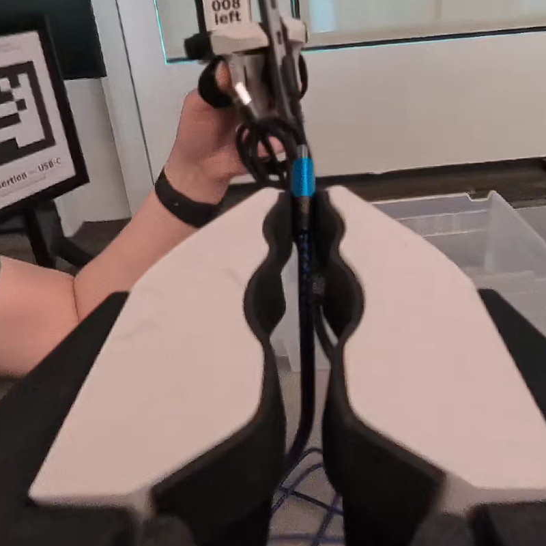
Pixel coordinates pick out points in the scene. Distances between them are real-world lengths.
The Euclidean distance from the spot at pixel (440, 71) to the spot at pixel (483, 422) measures 3.121m.
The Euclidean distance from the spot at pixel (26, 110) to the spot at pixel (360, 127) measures 2.298m.
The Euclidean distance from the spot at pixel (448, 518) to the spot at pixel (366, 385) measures 0.021m.
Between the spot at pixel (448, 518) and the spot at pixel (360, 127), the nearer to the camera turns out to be the spot at pixel (448, 518).
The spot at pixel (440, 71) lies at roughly 2.841m from the camera.
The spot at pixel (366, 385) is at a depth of 0.078m.
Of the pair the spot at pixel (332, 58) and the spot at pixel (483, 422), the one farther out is the spot at pixel (332, 58).
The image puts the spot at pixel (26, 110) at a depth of 0.953m.
